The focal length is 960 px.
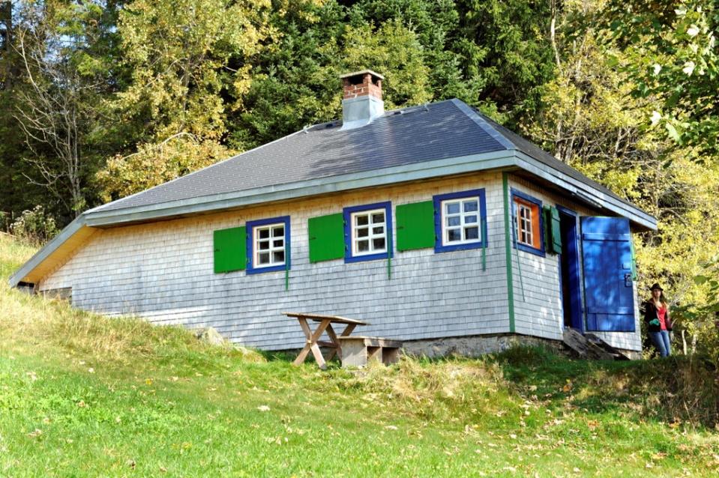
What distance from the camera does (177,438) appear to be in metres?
9.42

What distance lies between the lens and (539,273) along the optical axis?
703 inches

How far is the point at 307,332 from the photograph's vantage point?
53.8ft

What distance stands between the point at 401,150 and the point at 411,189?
107 centimetres

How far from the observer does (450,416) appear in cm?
1334

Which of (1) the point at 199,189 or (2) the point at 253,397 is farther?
(1) the point at 199,189

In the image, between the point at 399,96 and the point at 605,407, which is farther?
the point at 399,96

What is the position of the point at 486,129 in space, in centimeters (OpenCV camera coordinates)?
(240, -207, 1817)

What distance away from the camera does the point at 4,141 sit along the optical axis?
120ft

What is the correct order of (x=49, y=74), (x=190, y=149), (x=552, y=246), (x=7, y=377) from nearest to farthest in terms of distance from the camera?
(x=7, y=377), (x=552, y=246), (x=190, y=149), (x=49, y=74)

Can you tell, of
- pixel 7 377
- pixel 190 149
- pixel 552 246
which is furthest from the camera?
pixel 190 149

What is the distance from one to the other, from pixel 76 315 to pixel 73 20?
1937 centimetres

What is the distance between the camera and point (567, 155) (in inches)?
1224

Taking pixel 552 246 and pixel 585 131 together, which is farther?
pixel 585 131

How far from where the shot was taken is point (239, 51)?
107 ft

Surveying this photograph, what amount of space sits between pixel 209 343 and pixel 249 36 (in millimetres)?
15796

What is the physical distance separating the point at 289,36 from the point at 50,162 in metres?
10.5

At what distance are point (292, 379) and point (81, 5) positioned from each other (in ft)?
79.2

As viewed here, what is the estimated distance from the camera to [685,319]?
1234cm

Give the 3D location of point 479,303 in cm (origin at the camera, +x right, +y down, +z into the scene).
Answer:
(212, 114, 1692)

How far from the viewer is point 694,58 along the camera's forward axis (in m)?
11.5

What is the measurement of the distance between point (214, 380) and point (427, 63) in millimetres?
20299

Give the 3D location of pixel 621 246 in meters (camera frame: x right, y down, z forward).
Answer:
(5.41, 0.16, 19.77)
